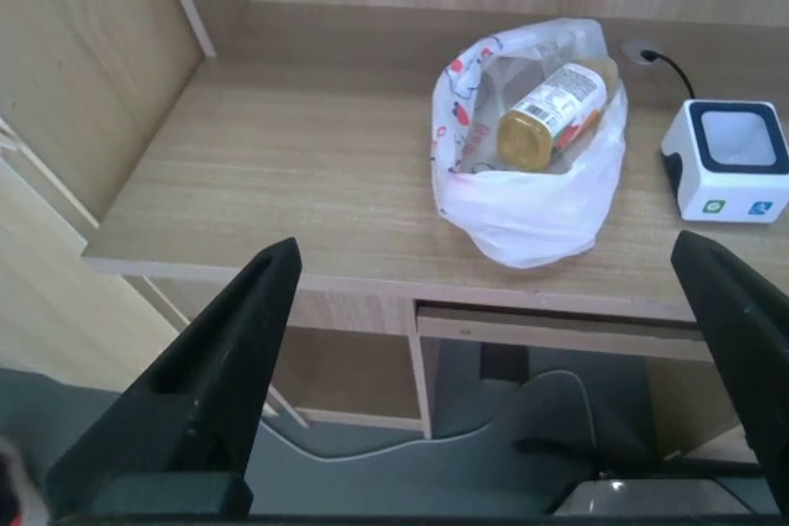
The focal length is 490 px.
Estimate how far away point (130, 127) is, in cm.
54.9
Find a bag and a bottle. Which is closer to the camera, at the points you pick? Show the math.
Bag: at (532, 216), depth ≈ 41.4 cm
Bottle: at (558, 111), depth ≈ 49.8 cm
Compare the depths: 41.4 < 49.8
Closer to the camera: bag
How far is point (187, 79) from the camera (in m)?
0.629
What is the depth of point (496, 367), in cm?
116.0
